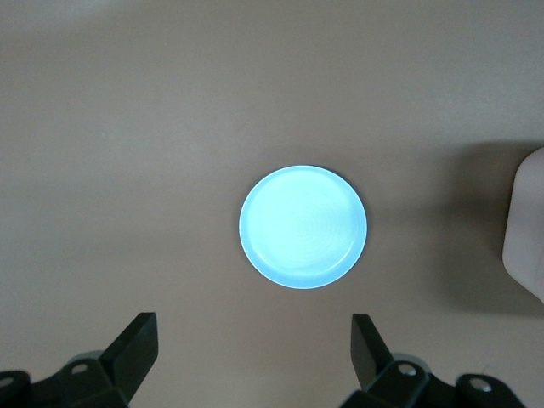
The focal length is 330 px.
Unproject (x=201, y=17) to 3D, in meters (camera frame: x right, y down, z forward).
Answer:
(-0.101, -0.264, 0.454)

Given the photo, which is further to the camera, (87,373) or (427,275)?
(427,275)

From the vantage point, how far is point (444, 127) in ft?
1.482

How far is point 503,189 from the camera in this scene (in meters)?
0.460

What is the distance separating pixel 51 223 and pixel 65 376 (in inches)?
20.95

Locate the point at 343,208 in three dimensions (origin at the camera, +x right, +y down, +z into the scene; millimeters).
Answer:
(101, 1, 480)

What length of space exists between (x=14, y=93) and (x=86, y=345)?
0.433 meters

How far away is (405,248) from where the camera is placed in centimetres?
49.0

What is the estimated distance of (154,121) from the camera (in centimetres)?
48.9

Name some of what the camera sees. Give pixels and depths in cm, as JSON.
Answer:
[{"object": "blue plate", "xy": [304, 226], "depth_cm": 49.3}]

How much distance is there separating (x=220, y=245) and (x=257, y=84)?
0.809 feet

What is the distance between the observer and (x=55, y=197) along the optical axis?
52.9cm

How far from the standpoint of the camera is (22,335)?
588 mm

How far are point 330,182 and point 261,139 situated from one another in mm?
117

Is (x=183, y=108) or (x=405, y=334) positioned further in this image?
(x=405, y=334)

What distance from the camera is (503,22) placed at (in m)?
0.421

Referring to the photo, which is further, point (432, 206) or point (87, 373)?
point (432, 206)

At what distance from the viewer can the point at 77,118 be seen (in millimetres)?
499
